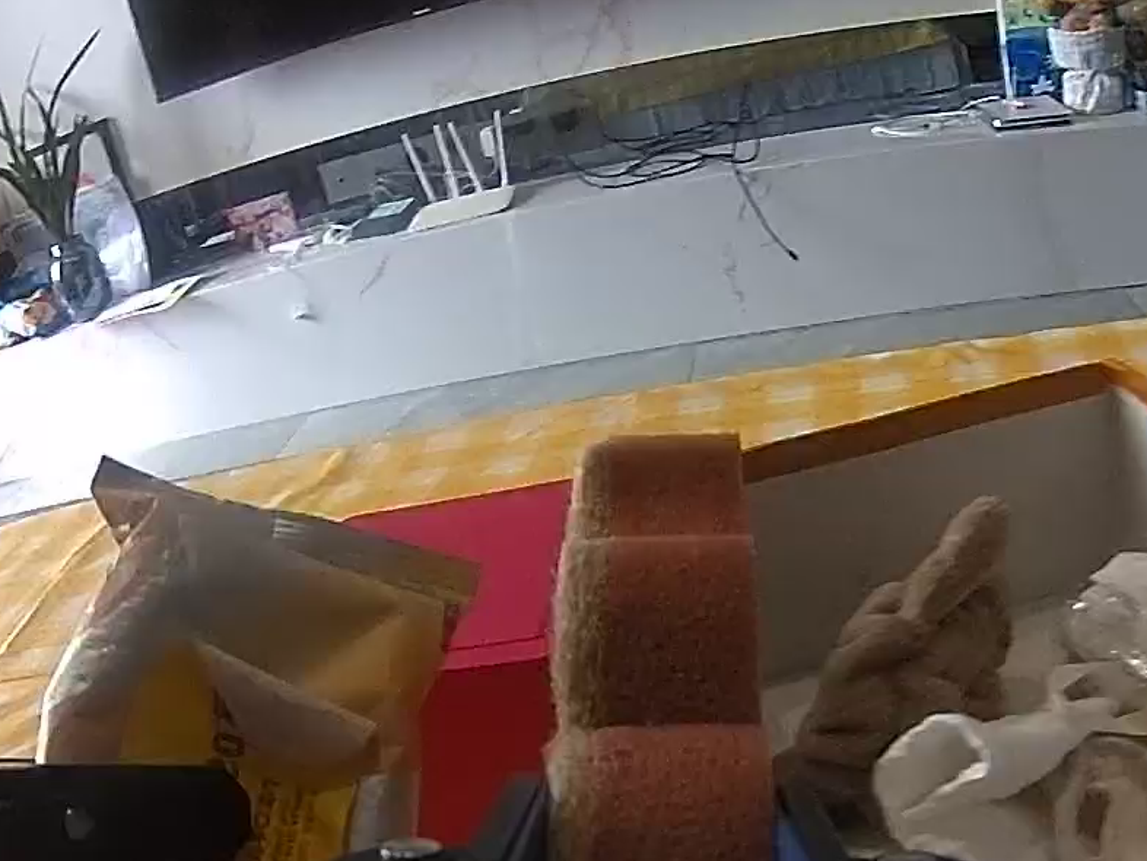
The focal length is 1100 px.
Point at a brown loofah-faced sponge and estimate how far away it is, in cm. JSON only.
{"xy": [657, 676], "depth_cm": 13.4}
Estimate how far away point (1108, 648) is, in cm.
35.0
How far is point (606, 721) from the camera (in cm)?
13.3
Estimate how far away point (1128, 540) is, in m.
0.441
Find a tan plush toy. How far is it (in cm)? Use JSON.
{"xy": [911, 661], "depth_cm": 32.0}
